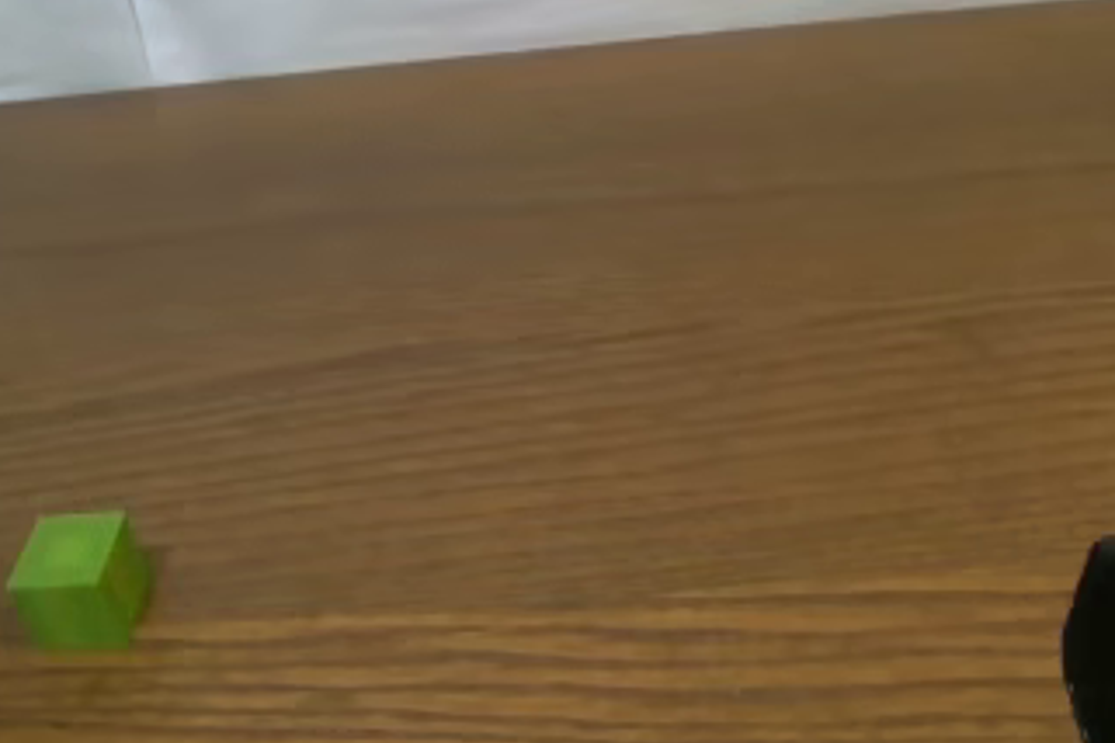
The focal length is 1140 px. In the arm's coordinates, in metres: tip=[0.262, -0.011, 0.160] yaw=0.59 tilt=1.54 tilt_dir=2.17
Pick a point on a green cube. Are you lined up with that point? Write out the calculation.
Green cube: at (81, 581)
Going straight down, the gripper lands: below the picture
Error right in the picture ≈ -0.139 m
Error up in the picture ≈ 0.150 m
Picture right, in the arm's axes = (cos(yaw), sin(yaw)) = (cos(0.59), sin(0.59)) = (0.831, 0.556)
Picture up, in the arm's axes = (-sin(yaw), cos(yaw)) = (-0.556, 0.831)
Move = error right · picture right + error up · picture up = -0.139 · (0.831, 0.556) + 0.150 · (-0.556, 0.831) = (-0.199, 0.047) m
Goal = tip + move = (0.262, -0.011) + (-0.199, 0.047) = (0.063, 0.036) m
Length of the move = √((-0.199)² + 0.047²) = 0.204 m
Lined up (within 0.02 m)? 0.204 ≥ 0.02, so no
